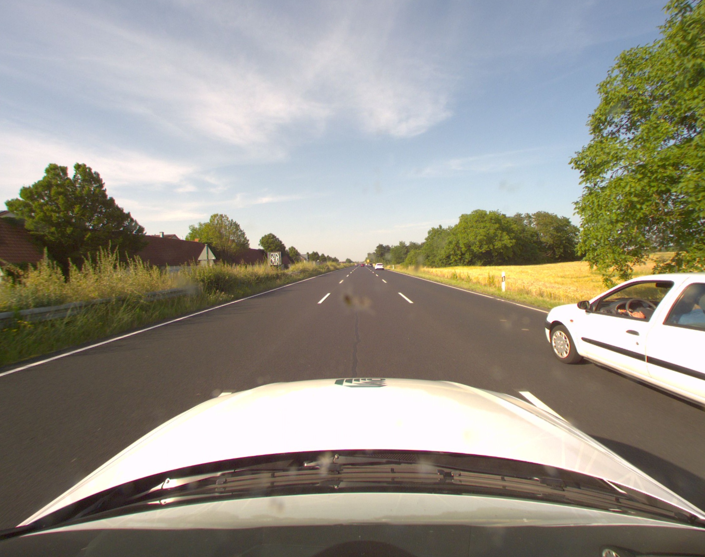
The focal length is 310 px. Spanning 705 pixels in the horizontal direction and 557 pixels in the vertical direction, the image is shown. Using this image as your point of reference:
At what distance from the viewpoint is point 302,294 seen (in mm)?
15283

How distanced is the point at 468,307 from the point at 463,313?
141 cm

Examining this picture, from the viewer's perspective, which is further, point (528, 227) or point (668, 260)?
point (528, 227)

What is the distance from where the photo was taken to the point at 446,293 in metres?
14.5

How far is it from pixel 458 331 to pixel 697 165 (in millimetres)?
6121

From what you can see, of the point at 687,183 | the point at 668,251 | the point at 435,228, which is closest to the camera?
the point at 687,183

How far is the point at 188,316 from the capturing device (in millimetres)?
9391

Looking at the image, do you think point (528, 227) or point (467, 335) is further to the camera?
point (528, 227)

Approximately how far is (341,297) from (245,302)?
13.0 ft

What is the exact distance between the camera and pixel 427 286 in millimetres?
19233

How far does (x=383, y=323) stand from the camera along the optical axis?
774cm

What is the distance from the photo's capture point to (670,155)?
6988 millimetres

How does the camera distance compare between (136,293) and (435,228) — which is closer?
(136,293)

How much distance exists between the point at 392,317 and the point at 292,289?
36.1 ft

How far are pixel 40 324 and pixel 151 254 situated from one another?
125ft

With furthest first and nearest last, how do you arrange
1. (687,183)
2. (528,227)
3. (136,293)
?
(528,227) → (136,293) → (687,183)

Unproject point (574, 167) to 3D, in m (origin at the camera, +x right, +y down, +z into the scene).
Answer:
(6.17, -3.03, 8.35)

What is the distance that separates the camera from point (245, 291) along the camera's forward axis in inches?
598

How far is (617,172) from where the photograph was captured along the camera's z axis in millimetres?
7942

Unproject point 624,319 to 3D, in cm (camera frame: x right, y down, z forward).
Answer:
(317, 47, 360)

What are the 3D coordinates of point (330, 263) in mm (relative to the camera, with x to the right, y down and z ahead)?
(-4813, -3408, 68426)

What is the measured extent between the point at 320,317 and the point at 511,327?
4806 millimetres

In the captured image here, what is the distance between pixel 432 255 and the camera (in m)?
73.8
